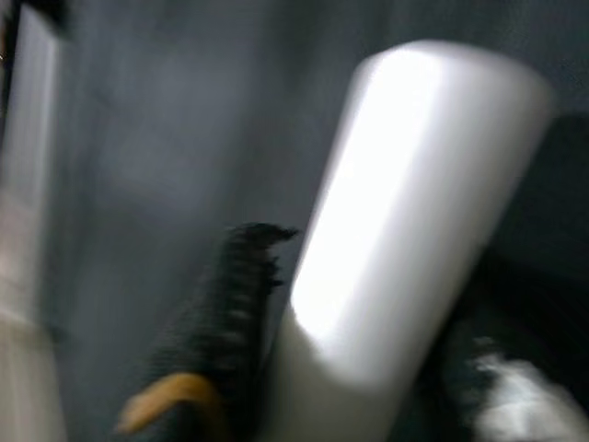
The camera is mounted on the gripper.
**So how far away from us is the spot at (306, 391) in this picture? Measure in millimeters. Reply in plain English.**
The spot at (306, 391) sits about 63 mm away.

**Can you tell how far the spot at (453, 126) is from the camera? Measure in millimeters. Reply in plain English.**
Depth: 57 mm.

**Roughly how far is the spot at (455, 361) from the spot at (453, 126) in the actual scene? Measure in millimeters. Reply in plain English.**
Somewhere around 37 mm.

